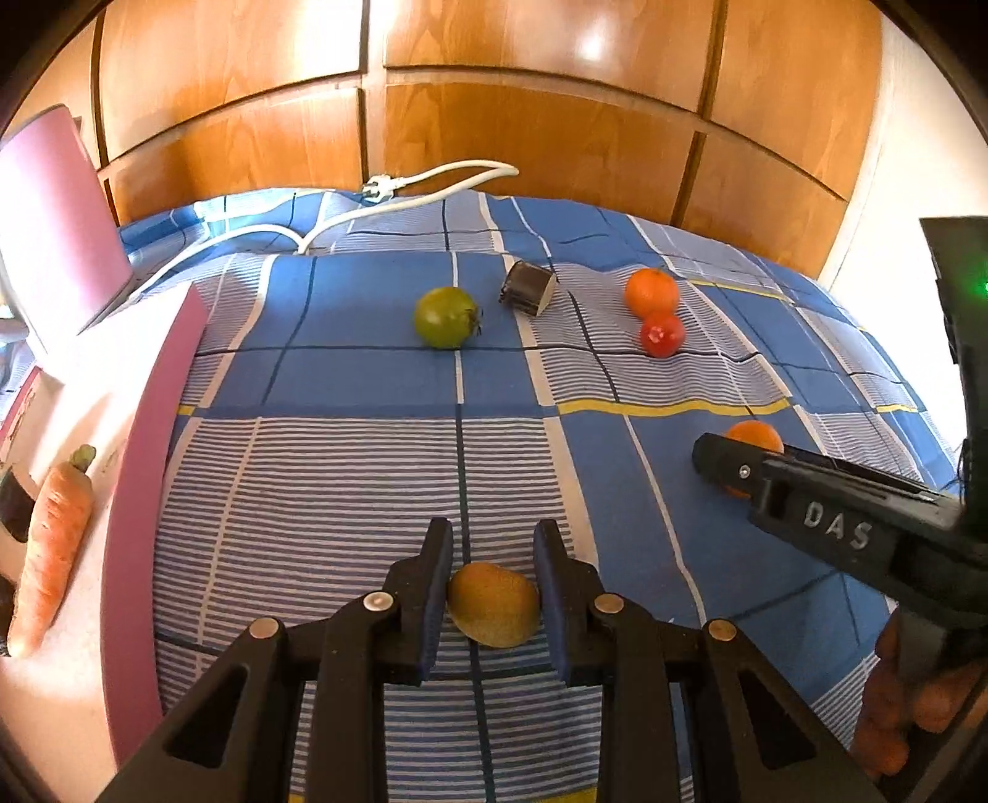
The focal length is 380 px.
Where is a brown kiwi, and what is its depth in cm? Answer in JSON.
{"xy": [493, 604], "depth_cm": 9.5}
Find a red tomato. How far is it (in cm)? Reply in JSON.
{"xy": [662, 334], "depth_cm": 19.8}
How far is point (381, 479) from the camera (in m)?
0.140
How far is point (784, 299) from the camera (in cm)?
31.0
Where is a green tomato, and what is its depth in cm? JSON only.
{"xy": [446, 317], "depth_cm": 17.9}
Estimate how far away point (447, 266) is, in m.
0.239
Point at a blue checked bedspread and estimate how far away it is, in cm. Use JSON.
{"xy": [383, 470], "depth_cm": 14.2}
